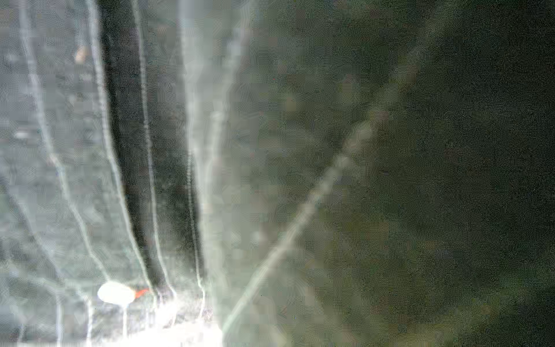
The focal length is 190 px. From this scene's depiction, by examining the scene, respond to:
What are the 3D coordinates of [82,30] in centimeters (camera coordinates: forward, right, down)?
(6.1, -5.9, -4.3)

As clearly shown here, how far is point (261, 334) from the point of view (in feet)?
0.204

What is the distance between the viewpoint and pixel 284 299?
0.055 metres

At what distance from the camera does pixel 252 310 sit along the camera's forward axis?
0.209 ft

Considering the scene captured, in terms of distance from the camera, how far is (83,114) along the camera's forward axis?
68mm

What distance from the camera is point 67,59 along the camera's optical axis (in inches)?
2.43

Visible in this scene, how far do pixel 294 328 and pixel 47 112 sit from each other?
10.5 cm

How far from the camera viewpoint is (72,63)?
0.062m

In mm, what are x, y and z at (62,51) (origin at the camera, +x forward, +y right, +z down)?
(60, -66, -37)

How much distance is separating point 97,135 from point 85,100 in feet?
0.037

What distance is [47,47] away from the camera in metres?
0.059

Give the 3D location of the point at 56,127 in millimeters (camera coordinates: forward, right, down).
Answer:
(66, -74, -16)

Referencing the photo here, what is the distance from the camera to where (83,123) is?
6.8 cm

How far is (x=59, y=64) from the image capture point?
61 mm
